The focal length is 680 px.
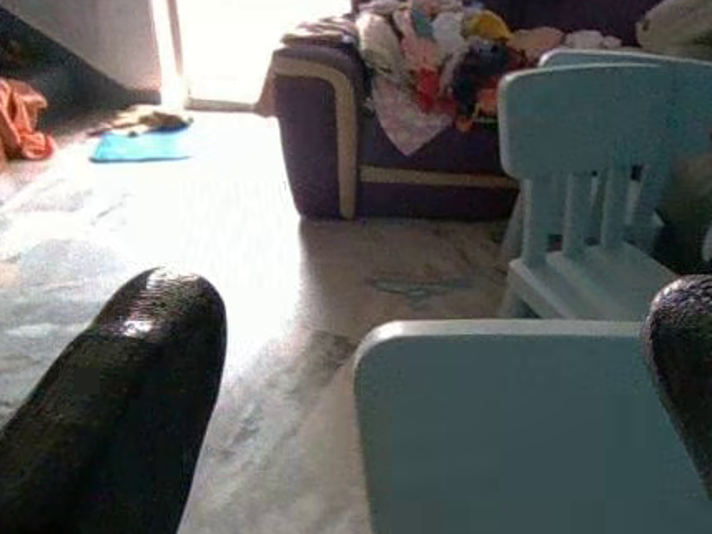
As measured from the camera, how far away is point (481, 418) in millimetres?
488

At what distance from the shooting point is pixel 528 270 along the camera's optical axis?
50.23 inches

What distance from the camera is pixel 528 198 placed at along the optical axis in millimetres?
1243

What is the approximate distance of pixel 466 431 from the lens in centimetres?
49.2

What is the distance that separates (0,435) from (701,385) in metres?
0.080

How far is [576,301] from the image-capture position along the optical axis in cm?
118.2

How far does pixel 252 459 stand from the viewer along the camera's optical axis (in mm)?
1269

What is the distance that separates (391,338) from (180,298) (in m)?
0.394

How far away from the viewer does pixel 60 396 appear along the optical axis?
6.9cm

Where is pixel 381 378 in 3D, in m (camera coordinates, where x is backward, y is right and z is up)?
(-0.487, 0.020, -0.080)

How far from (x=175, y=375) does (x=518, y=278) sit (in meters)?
1.238

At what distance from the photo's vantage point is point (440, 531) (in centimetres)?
52.3

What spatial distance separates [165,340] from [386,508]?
47.4 centimetres

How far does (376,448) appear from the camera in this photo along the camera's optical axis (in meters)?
0.504

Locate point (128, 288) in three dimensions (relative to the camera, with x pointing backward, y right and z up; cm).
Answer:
(-9.6, -3.1, -0.3)

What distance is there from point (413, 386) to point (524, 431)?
0.291 feet

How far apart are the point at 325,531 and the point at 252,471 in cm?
19.1

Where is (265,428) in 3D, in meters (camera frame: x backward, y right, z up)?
(-1.338, -0.173, -0.315)
